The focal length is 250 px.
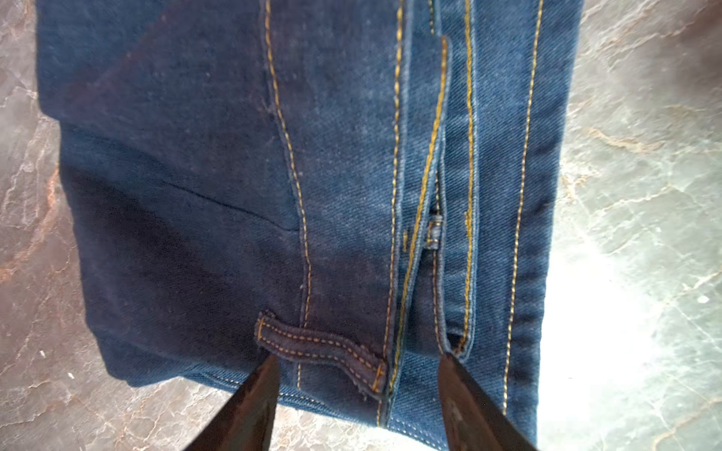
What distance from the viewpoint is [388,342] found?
98 mm

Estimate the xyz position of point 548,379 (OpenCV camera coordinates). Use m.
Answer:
(0.099, 0.076, 0.132)

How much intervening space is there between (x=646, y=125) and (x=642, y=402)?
0.125m

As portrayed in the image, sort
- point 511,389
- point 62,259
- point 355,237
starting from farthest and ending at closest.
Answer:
1. point 62,259
2. point 511,389
3. point 355,237

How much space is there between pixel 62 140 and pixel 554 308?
25.3cm

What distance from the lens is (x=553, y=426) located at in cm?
13.3

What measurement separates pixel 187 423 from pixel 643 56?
32.4 cm

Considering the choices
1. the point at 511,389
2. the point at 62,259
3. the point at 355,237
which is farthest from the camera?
the point at 62,259

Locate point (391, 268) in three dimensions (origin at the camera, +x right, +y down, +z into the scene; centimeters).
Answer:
(1.2, 1.6, 9.5)

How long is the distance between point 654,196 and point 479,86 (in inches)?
3.99

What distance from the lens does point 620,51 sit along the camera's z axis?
116 mm

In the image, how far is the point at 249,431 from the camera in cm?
7.1

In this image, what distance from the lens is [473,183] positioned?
10.1 cm

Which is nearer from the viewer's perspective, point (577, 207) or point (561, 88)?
point (561, 88)

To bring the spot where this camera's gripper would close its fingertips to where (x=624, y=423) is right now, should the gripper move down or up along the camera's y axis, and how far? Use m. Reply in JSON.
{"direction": "down", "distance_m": 0.043}

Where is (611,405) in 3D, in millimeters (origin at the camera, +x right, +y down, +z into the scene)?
(127, 86, 127)

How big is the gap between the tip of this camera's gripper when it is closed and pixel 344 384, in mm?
14

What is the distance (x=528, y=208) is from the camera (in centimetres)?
10.4

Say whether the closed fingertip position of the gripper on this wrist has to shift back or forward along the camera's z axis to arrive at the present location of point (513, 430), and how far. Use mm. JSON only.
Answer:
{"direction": "back", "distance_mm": 33}

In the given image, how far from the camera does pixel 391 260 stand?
0.309 feet

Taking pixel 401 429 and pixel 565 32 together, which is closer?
pixel 565 32

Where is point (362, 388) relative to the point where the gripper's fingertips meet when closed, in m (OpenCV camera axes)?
(0.002, 0.009, 0.005)

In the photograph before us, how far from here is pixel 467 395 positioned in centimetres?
7.2

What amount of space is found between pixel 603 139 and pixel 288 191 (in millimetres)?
147

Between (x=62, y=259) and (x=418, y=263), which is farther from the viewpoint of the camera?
(x=62, y=259)

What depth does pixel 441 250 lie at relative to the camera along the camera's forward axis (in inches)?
3.98

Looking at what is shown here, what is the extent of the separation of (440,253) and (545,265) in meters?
0.048
